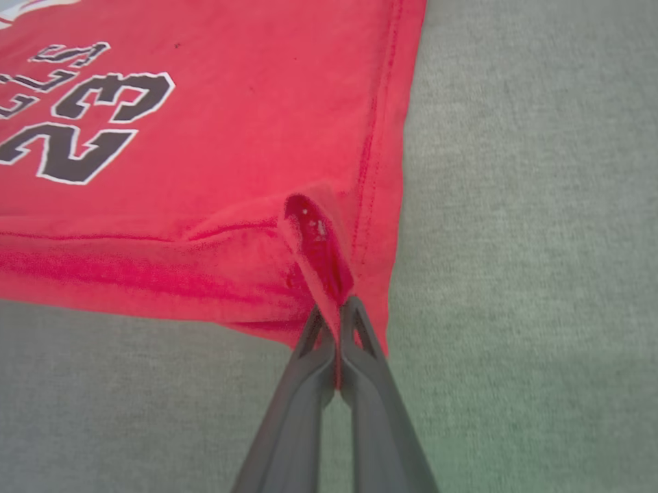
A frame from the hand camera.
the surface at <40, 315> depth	0.18 meters
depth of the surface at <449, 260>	0.14 meters
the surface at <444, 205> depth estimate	0.15 meters
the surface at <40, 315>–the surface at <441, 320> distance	0.21 meters
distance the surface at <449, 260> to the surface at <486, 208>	0.03 meters
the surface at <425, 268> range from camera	0.14 meters
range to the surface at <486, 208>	0.14 meters
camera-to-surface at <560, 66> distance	0.15 meters
